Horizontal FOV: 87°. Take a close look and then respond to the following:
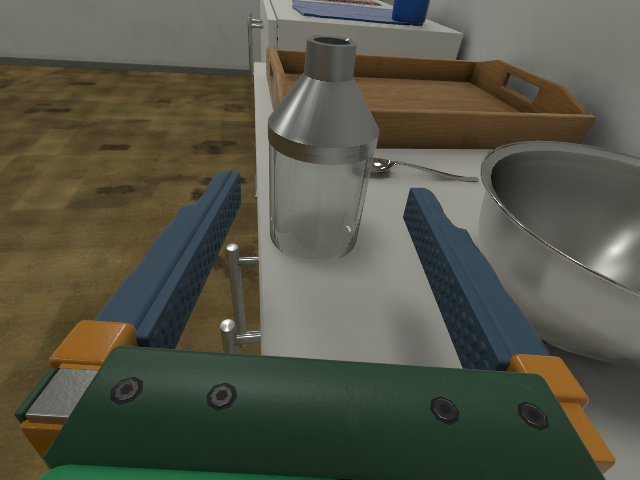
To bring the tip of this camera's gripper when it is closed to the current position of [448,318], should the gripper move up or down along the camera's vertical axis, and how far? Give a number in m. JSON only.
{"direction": "down", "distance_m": 0.047}

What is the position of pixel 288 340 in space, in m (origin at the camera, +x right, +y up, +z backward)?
(-0.018, -0.057, -0.194)

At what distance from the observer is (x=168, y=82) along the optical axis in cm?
281.3

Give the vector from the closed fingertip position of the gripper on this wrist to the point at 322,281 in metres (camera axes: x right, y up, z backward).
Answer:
(0.000, -0.050, -0.065)

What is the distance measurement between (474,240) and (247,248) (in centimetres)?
113.0

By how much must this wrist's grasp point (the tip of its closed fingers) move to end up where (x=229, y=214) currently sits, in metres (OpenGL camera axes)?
(-0.040, -0.011, 0.024)

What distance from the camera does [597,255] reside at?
9.62 inches

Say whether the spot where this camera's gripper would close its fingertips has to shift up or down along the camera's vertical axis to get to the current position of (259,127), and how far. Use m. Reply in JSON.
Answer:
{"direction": "up", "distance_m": 0.119}

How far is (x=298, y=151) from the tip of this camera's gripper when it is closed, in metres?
0.038

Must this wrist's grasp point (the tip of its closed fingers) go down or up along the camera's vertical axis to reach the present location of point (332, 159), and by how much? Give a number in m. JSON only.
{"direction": "up", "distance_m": 0.023}

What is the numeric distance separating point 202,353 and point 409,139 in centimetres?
39.1

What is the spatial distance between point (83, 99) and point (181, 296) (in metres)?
2.958

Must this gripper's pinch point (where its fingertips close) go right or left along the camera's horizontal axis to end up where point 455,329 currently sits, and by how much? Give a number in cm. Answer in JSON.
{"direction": "right", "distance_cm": 3.9}

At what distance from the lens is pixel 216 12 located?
2.812m

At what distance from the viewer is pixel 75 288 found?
111.3cm

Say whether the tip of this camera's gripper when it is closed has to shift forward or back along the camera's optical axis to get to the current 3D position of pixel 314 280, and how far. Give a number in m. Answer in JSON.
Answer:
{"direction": "forward", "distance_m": 0.065}

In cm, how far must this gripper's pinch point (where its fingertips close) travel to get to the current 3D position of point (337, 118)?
4.8

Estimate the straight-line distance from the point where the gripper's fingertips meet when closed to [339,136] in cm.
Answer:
4.0

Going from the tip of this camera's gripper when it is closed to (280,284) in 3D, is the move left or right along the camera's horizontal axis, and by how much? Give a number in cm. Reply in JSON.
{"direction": "left", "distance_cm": 2.8}

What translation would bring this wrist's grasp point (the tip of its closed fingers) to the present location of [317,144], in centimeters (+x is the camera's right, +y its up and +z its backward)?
(-0.3, 3.0, -1.7)
